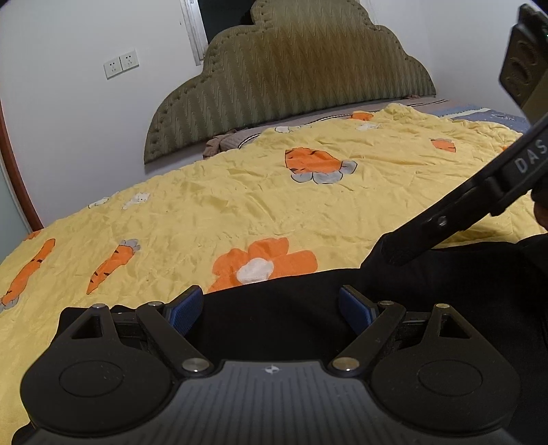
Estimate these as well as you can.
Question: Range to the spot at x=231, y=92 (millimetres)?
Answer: Roughly 1115 millimetres from the viewpoint.

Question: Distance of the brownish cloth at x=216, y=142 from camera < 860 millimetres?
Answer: no

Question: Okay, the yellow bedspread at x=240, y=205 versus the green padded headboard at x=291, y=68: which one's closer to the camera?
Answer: The yellow bedspread, by the look of it.

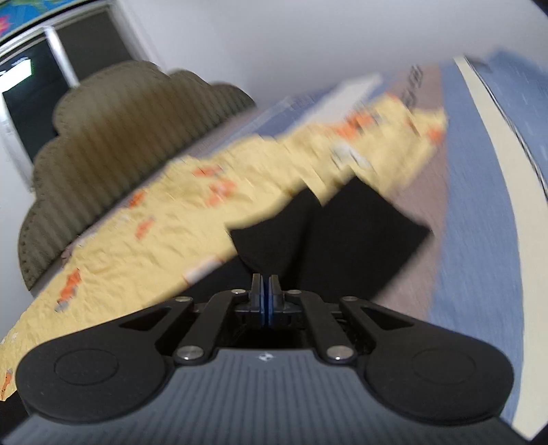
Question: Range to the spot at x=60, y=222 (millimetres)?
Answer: Roughly 1073 millimetres from the viewpoint.

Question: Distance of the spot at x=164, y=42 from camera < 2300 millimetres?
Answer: yes

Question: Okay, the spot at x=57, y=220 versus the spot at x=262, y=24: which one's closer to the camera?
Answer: The spot at x=57, y=220, by the look of it.

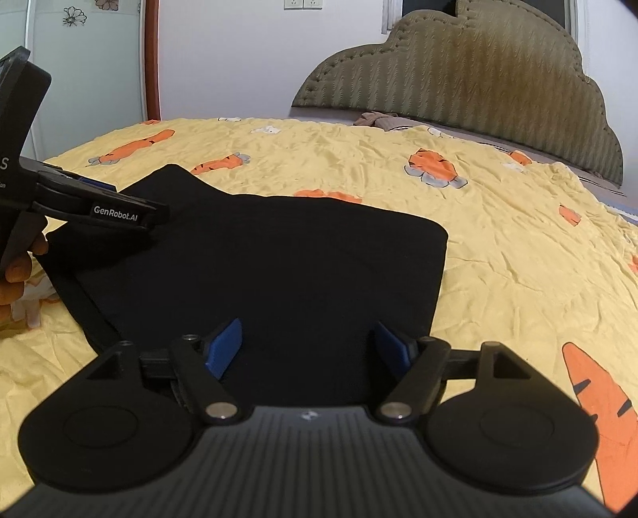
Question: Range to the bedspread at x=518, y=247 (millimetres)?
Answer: Roughly 271 millimetres from the viewpoint.

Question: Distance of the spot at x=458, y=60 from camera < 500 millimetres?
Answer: no

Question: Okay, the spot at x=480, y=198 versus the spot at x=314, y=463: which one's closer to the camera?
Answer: The spot at x=314, y=463, by the look of it.

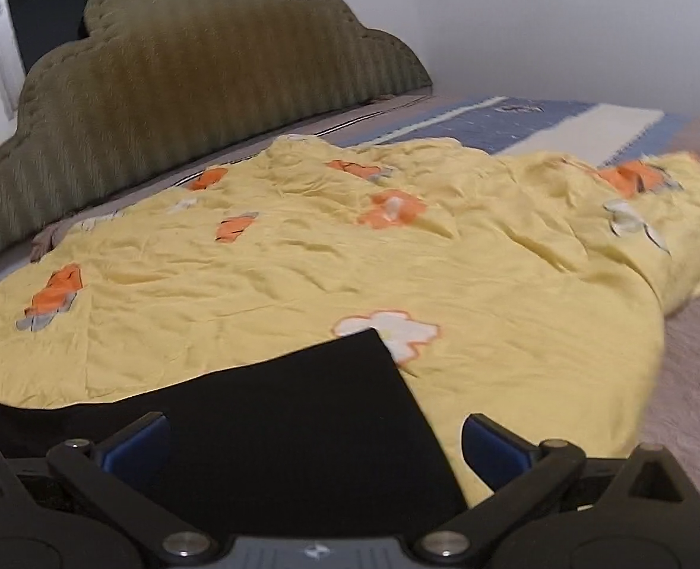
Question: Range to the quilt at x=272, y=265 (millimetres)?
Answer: Roughly 412 millimetres from the viewpoint.

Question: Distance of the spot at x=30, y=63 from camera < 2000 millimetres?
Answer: yes

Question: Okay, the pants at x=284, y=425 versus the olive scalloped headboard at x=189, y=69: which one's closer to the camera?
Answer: The pants, by the look of it.

